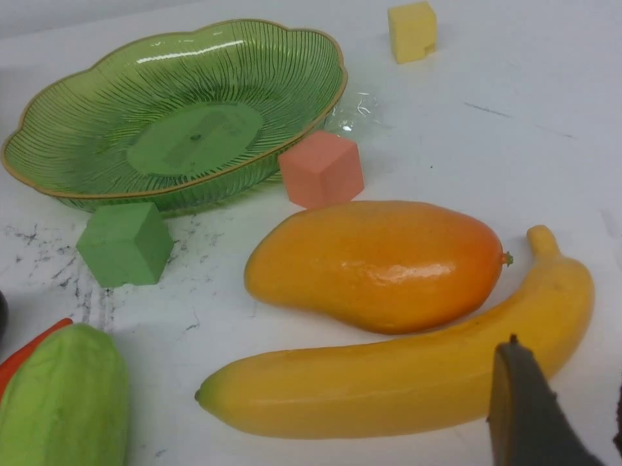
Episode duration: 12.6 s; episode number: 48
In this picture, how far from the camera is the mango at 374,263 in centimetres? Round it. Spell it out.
twenty-six centimetres

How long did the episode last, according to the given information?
The episode lasted 12.6 s.

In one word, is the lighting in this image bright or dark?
Bright

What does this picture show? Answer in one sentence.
A banana, a mango, a few colored cubes and a green dish sit on a scuffed white surface, with part of a dark gripper at the lower right.

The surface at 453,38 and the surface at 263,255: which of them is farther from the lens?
the surface at 453,38

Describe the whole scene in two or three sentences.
A white, scuffed tabletop holds a mango and a banana, with green, salmon and yellow cubes spread around them. An empty green ribbed dish with a gold-colored rim sits at the upper left, and a green rounded object and a bit of something red are partly visible at the lower left. Dark gripper parts show at the lower right.

